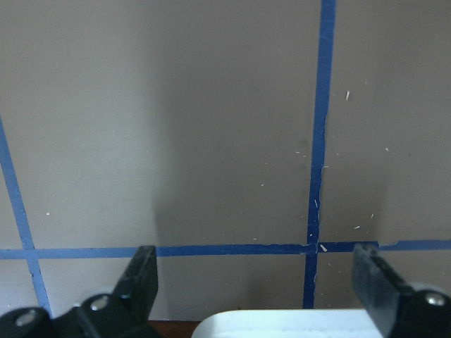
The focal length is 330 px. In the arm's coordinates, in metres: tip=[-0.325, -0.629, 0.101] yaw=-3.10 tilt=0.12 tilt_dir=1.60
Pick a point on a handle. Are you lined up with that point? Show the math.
Handle: pixel (282, 326)
Spot straight below the gripper: (248, 177)
Error right in the image: about 0.009 m
Error up in the image: about -0.010 m
Image right, in the arm's axes = (cos(yaw), sin(yaw)) = (cos(-3.10), sin(-3.10)) = (-0.999, -0.042)
Image up, in the arm's axes = (-sin(yaw), cos(yaw)) = (0.042, -0.999)
Move = error right * image right + error up * image up = 0.009 * (-0.999, -0.042) + (-0.010) * (0.042, -0.999) = (-0.009, 0.010) m
Target = tip + move = (-0.325, -0.629) + (-0.009, 0.010) = (-0.334, -0.619) m
Distance to move = sqrt((-0.009)^2 + 0.010^2) = 0.013 m
Lined up (within 0.02 m)? 0.013 < 0.02, so yes
